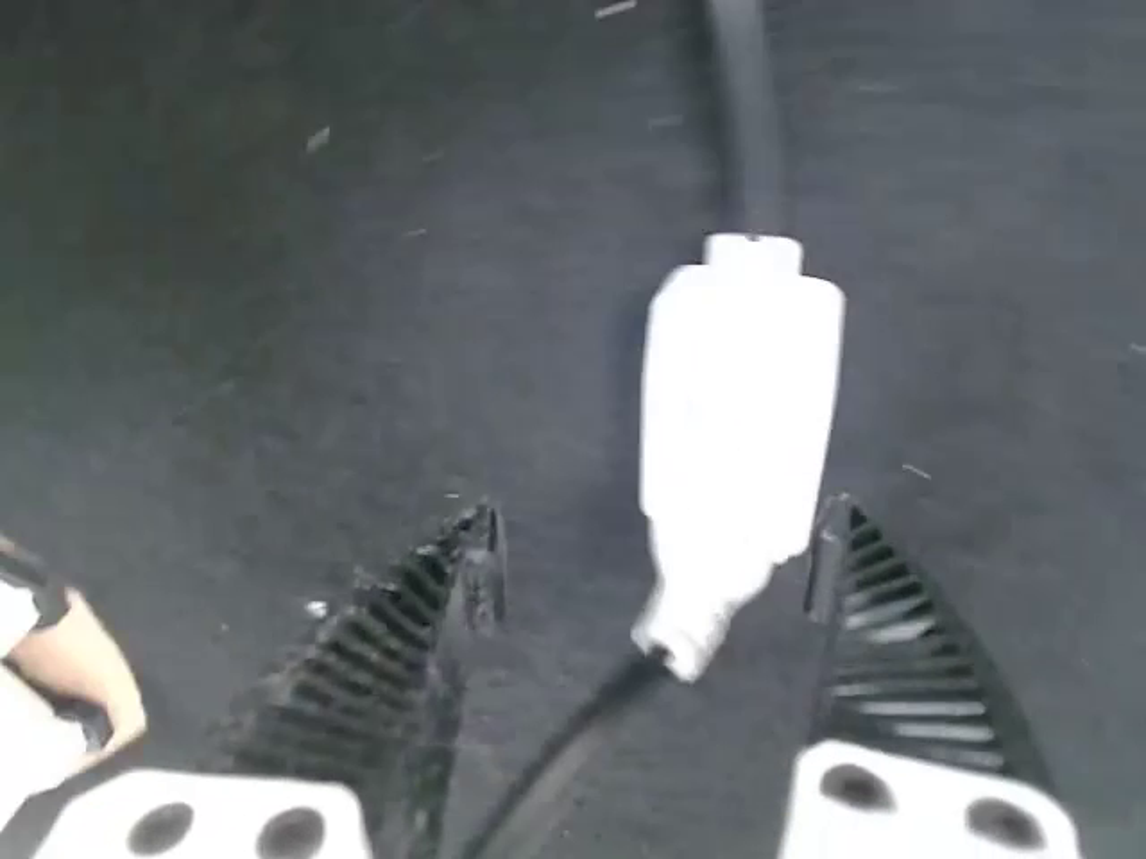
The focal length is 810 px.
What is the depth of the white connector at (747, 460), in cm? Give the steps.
True size: about 3.4 cm
Edge pixels: (639, 450), (822, 468)
Size in pixels = sqrt((822 - 639)^2 + (468 - 450)^2) = 184 px
Distance = focal length * true size / size in pixels = 810 * 3.4 / 184 = 15.0 cm
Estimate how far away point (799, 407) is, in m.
0.142
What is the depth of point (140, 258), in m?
0.161
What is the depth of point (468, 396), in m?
0.170
